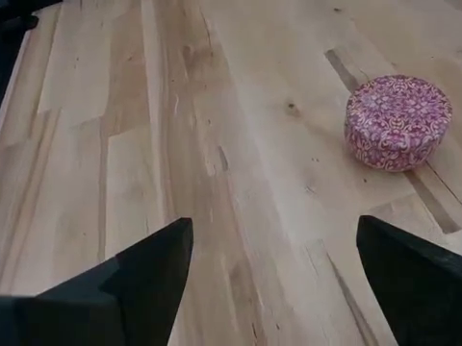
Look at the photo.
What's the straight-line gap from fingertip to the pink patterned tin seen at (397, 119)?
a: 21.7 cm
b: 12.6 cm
b
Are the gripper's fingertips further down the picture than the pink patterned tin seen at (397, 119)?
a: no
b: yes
b
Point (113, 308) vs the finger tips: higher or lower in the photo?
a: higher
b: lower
b
